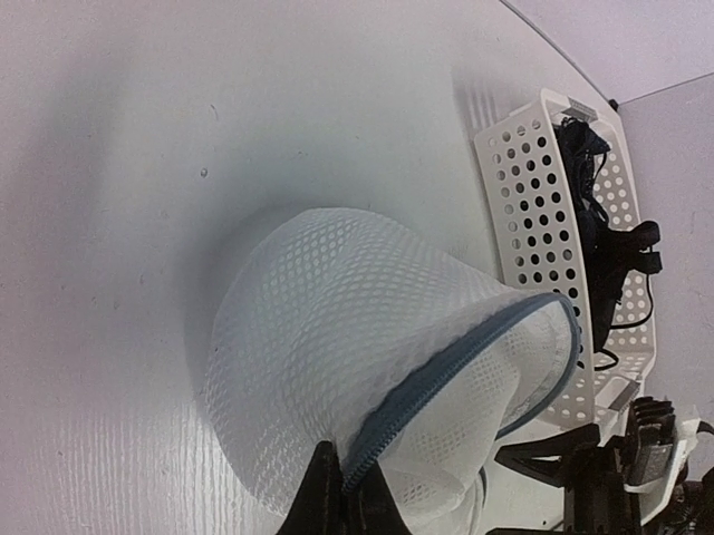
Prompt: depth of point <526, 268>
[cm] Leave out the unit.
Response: 29.1

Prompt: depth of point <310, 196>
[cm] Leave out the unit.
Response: 22.9

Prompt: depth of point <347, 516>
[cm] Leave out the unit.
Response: 6.6

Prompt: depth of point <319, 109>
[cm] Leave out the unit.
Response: 24.1

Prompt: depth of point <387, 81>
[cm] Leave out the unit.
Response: 27.7

